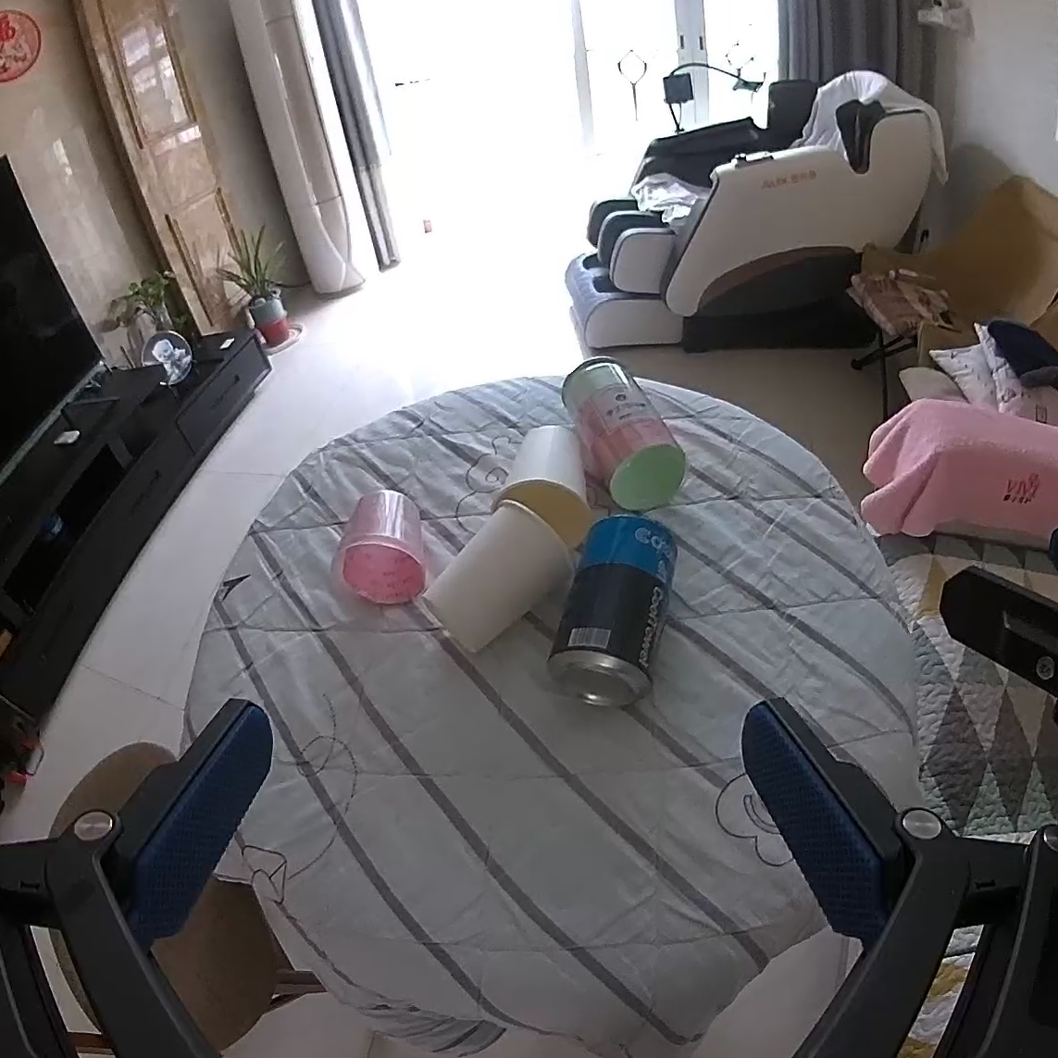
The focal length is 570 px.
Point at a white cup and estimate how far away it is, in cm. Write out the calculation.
Location: (493, 578)
Edge pixels: (437, 618), (554, 530)
Size in the image = √((554 − 437)² + (618 − 530)²) = 146 px
Actual size ≈ 9.5 cm
Distance = focal length × actual size ÷ size in the image = 570 × 9.5 ÷ 146 = 37.1 cm
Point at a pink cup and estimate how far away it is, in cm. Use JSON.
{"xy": [384, 551], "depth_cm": 39.5}
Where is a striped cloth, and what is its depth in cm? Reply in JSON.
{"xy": [516, 819], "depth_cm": 30.9}
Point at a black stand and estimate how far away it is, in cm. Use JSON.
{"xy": [122, 459], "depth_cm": 144.3}
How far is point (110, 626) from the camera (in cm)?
137.6
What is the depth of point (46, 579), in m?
1.204
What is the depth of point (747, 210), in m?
1.364
